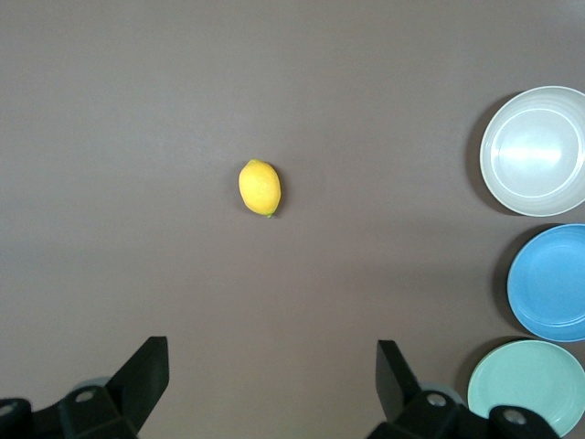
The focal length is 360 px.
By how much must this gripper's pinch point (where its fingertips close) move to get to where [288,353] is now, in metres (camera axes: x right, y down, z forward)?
(-0.002, 0.168, 0.462)

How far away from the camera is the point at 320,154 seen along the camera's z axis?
0.58 meters

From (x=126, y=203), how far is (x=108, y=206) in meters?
0.03

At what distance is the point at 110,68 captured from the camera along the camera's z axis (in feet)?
1.88

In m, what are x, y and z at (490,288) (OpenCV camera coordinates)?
(0.331, 0.111, 0.598)

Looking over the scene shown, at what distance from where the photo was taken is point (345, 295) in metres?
0.61

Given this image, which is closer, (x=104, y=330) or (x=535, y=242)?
(x=535, y=242)

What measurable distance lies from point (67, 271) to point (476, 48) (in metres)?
0.78

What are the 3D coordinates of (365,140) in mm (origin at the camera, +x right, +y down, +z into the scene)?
(113, -134, 573)

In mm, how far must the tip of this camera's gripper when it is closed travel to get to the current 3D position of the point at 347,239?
444

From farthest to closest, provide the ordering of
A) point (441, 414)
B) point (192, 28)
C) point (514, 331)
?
point (514, 331) → point (192, 28) → point (441, 414)

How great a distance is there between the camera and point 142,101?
57.7cm

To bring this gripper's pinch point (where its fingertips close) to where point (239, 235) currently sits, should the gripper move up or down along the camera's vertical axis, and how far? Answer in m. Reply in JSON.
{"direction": "up", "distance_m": 0.042}

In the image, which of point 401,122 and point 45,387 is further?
point 45,387

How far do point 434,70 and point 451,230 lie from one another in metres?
0.26

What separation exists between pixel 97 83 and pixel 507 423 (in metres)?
0.68

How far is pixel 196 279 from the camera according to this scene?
615 mm

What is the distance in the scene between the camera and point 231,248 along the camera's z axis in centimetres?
60.5

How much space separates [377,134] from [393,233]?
164mm

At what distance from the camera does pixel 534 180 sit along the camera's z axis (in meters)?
0.56

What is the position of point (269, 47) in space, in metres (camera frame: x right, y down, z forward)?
(-0.041, -0.279, 0.559)

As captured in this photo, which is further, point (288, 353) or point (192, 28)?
point (288, 353)

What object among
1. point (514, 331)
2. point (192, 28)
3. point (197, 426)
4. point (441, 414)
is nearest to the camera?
point (441, 414)

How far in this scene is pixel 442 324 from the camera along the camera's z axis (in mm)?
609

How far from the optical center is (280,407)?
0.64 meters

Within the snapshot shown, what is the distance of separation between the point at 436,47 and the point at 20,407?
24.85 inches

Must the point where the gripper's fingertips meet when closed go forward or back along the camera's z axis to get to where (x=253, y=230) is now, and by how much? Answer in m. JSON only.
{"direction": "forward", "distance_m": 0.435}
